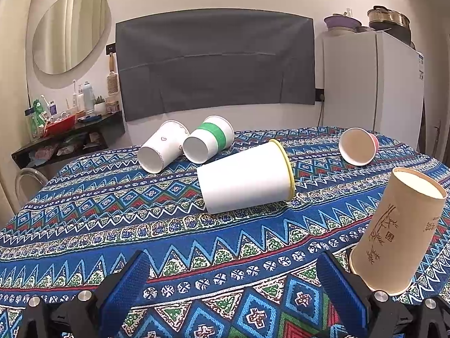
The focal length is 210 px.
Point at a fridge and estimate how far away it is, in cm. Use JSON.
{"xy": [373, 75], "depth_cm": 71.3}
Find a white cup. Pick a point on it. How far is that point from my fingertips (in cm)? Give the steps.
Where the fingertips would meet: pixel (231, 248), depth ≈ 13.1 cm
White cup: pixel (252, 177), depth ≈ 19.9 cm
Forward = object depth - fingertip depth = 19.9 - 13.1 = 6.8 cm
Right of the fingertips ≈ 2.0 cm
Down from the fingertips ≈ -5.1 cm
Distance = √(forward² + right² + down²) = √(6.8² + 2.0² + (-5.1)²) = 8.7 cm
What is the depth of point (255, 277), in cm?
15.7
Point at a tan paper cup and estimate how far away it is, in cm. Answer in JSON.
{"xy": [358, 145], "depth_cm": 33.2}
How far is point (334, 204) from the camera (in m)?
0.24
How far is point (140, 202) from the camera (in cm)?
25.9
